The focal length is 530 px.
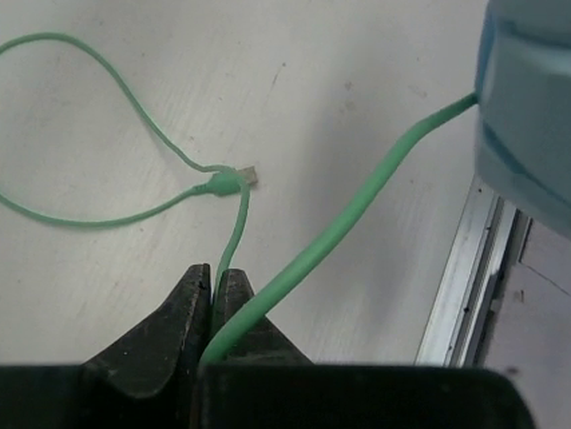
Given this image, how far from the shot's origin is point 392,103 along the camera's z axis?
1.261 feet

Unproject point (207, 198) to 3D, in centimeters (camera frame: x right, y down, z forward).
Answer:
(-5.2, -1.1, 34.7)

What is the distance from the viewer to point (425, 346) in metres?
0.35

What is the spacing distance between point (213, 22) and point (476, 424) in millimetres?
378

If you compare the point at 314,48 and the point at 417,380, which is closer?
the point at 417,380

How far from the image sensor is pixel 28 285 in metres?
0.32

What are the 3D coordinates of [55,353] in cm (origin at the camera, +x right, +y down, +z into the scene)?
(-14.1, 8.6, 31.0)

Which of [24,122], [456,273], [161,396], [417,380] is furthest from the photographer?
[456,273]

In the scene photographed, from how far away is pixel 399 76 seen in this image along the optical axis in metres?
0.39

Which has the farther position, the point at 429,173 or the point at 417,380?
the point at 429,173

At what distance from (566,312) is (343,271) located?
0.16 meters

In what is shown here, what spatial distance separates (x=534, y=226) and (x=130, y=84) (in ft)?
0.97

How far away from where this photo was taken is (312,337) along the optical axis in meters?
0.34

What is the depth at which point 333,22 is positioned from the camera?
39.0cm

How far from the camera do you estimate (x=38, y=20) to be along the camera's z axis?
1.152 ft

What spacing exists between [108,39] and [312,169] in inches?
6.62

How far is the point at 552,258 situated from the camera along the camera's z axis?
0.38m

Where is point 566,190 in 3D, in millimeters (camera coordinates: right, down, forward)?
(56, -5, 110)

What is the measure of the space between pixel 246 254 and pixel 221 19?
0.17 m

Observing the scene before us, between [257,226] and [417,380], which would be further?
[257,226]

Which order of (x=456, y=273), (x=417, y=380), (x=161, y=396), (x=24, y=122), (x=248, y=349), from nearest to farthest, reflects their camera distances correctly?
(x=417, y=380) < (x=161, y=396) < (x=248, y=349) < (x=24, y=122) < (x=456, y=273)

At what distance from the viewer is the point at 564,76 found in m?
0.09

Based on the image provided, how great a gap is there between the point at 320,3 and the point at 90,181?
211mm
